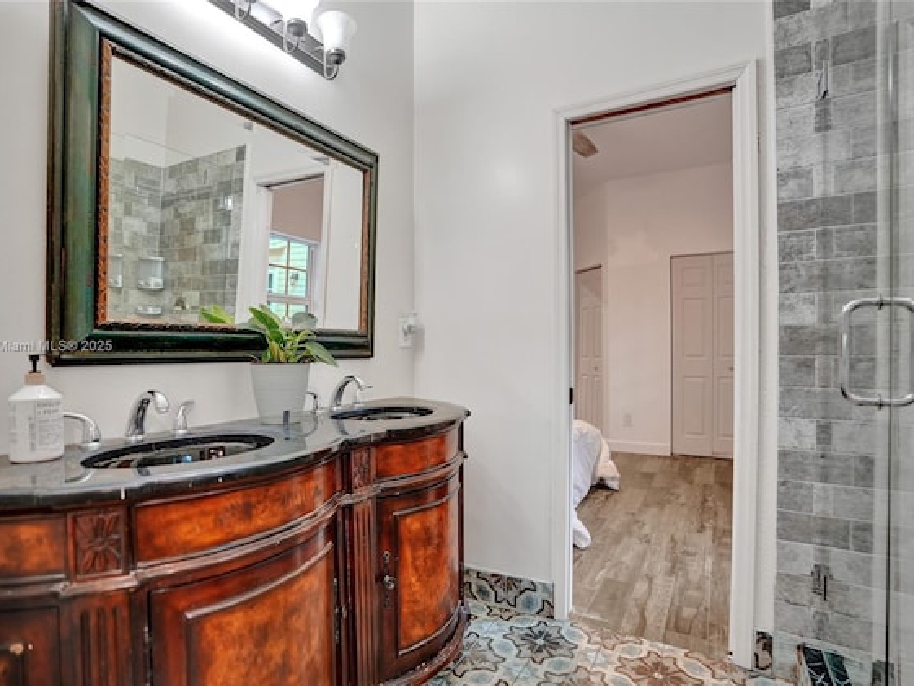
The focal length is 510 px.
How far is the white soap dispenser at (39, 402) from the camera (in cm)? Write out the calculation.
Endpoints: (36, 354), (35, 462)
Actual size ≈ 23.0 cm
Apparent size = √((36 − 35)² + (462 − 354)²) = 108 px
Depth = focal length × actual size ÷ apparent size = 510 × 23.0 ÷ 108 = 108.6 cm
